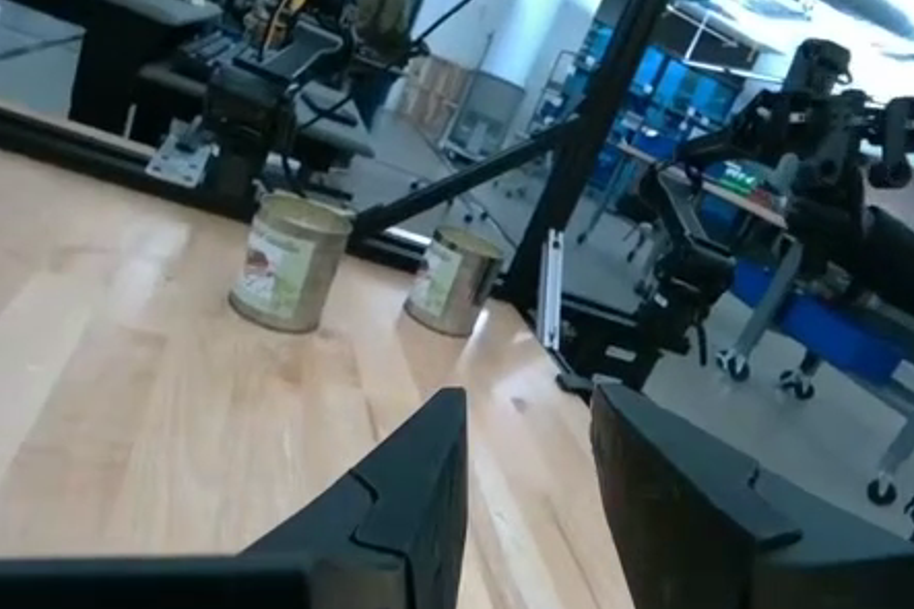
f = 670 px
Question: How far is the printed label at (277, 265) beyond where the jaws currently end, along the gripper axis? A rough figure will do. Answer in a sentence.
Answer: The forward distance from the fingertips along the gripper's axis to the printed label at (277, 265) is 0.39 meters.

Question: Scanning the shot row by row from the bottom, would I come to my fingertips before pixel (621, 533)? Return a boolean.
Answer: False.

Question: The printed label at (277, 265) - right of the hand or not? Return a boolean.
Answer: false

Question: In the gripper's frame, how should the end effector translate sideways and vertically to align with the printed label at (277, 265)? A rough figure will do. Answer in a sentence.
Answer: The in-plane displacement from the gripper axis to the printed label at (277, 265) amounts to 0.15 meters to the left and 0.10 meters down.

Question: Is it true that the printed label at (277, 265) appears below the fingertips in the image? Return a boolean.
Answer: False.

